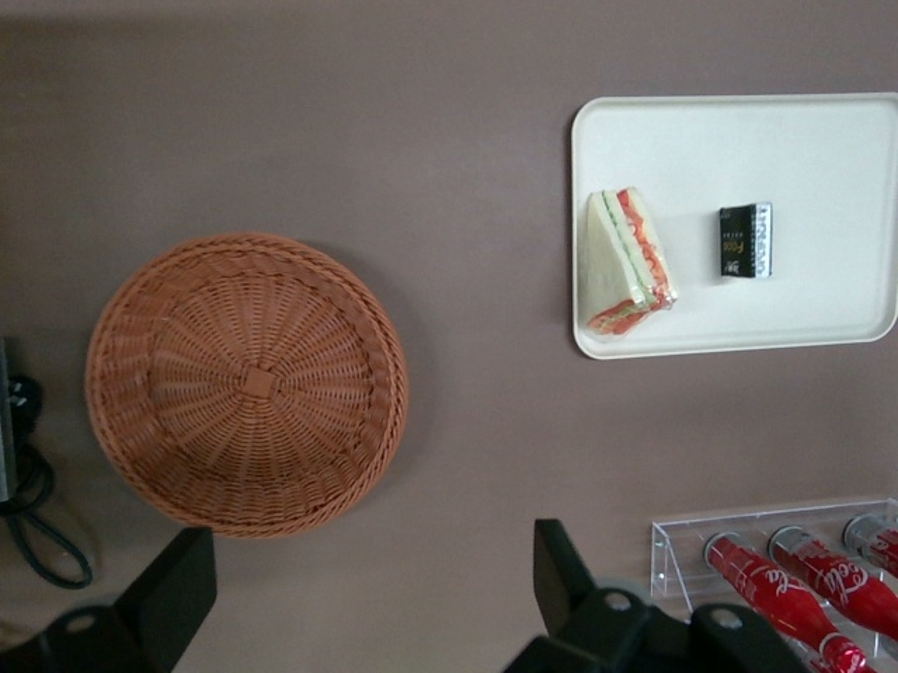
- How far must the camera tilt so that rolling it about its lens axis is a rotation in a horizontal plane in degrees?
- Roughly 10 degrees
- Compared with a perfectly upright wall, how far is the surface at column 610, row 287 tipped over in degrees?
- Roughly 4 degrees
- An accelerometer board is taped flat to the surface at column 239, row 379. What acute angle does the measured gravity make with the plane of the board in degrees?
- Roughly 88 degrees
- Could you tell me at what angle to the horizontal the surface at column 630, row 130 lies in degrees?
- Roughly 1 degree
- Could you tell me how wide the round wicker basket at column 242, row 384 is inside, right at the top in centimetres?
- Roughly 27.4 cm
